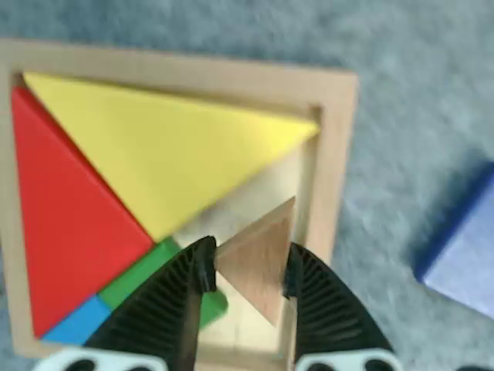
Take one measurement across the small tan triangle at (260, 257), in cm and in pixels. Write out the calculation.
Physical span ≈ 2.1 cm
Edge pixels: (216, 252), (285, 261)
Span in the image = √((285 − 216)² + (261 − 252)²) = 70 px
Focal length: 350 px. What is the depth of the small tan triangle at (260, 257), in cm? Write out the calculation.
Distance = focal length × physical span / span in the image = 350 × 2.1 / 70 = 10.5 cm
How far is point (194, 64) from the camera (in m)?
0.108
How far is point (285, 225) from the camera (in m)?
0.099
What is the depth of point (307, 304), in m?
0.093
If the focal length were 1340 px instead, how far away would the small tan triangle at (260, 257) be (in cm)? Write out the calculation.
Distance = focal length × physical span / span in the image = 1340 × 2.1 / 70 = 40.2 cm
